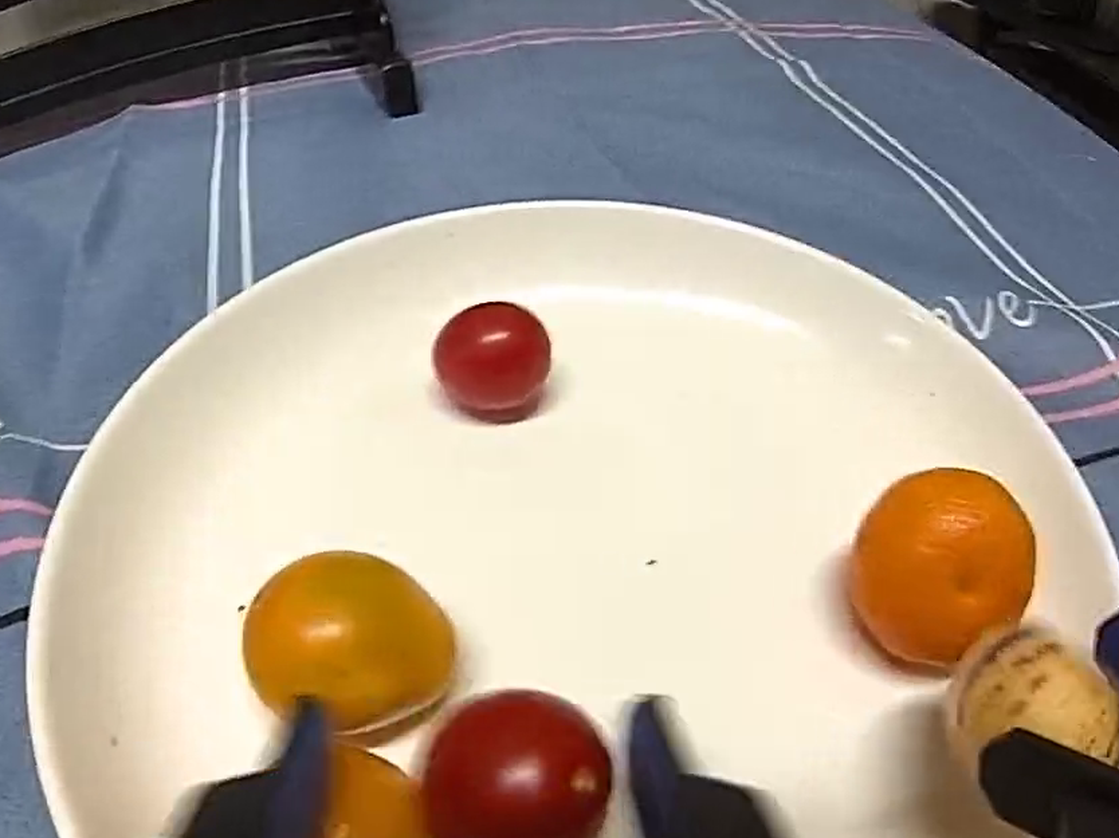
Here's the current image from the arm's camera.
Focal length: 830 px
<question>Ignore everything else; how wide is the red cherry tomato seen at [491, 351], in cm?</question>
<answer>3 centimetres</answer>
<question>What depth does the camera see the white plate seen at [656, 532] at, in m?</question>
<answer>0.20 metres</answer>
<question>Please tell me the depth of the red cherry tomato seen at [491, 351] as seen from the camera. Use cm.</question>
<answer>21 centimetres</answer>
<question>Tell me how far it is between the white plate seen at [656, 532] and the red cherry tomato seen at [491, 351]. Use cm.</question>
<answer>6 centimetres</answer>
